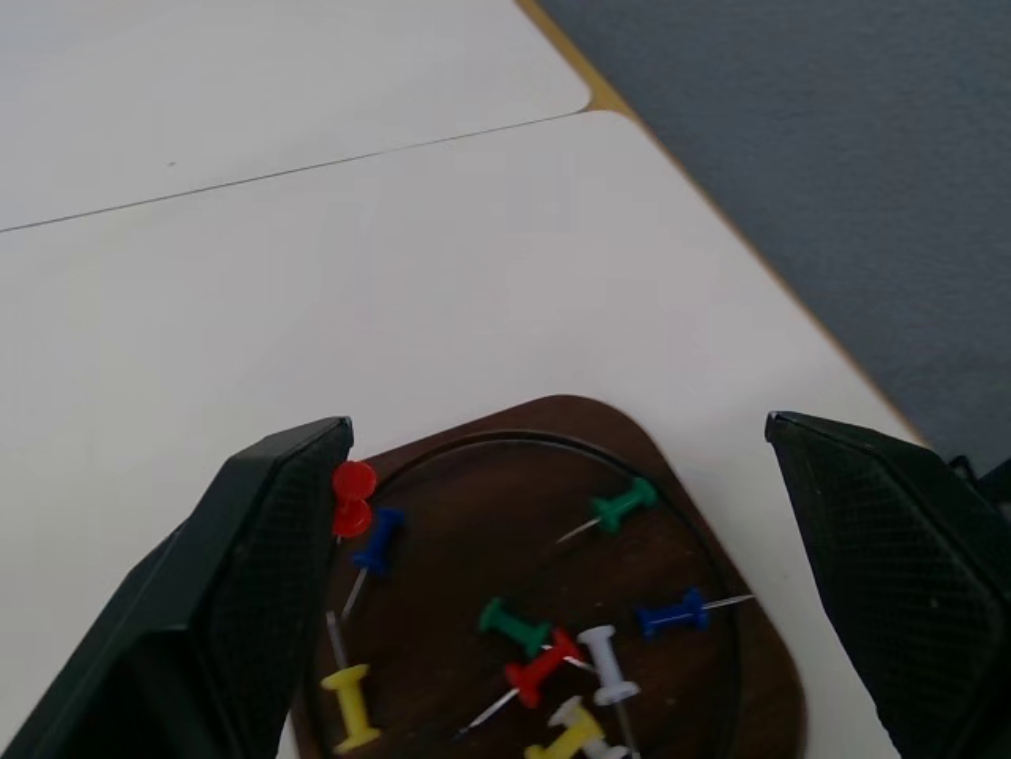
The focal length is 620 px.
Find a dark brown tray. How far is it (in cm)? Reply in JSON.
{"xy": [695, 663], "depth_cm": 18.6}
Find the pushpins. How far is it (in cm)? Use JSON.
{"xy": [537, 647], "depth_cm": 18.5}
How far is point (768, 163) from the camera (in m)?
0.47
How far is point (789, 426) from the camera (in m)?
0.10
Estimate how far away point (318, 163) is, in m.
0.31
